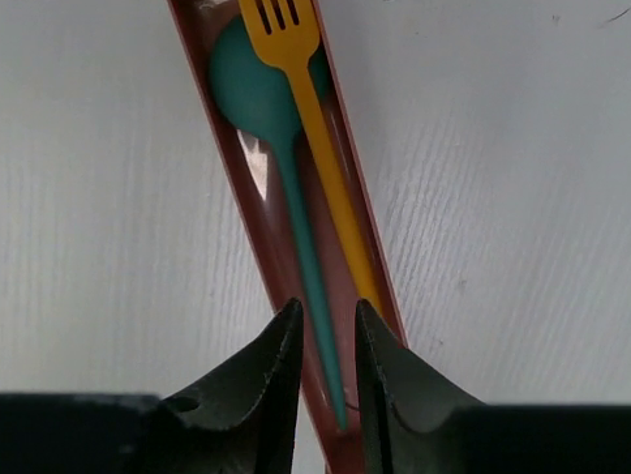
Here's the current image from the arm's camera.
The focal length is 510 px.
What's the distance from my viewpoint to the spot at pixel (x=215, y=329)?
8.8 in.
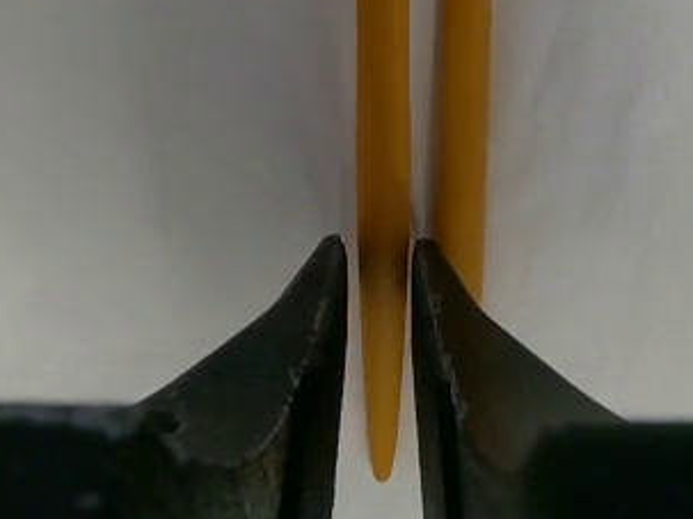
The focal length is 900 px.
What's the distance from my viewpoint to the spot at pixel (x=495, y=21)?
5.2 in.
